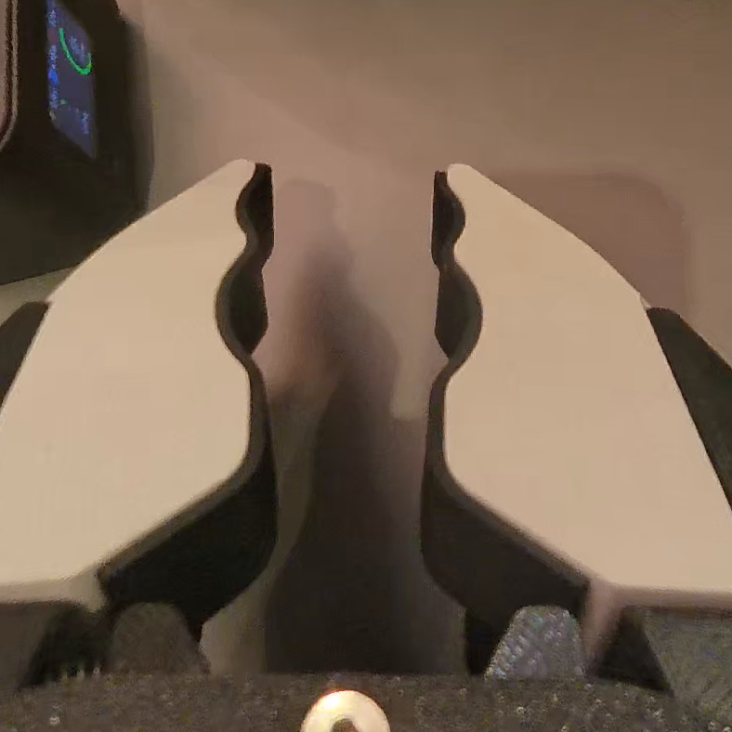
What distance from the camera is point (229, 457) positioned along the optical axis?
0.248 feet

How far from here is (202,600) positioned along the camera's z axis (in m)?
0.078

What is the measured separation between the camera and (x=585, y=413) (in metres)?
0.081

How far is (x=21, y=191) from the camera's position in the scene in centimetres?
13.3

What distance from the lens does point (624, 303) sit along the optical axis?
0.094 metres

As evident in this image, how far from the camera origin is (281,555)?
14.9 centimetres

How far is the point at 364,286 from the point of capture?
156mm
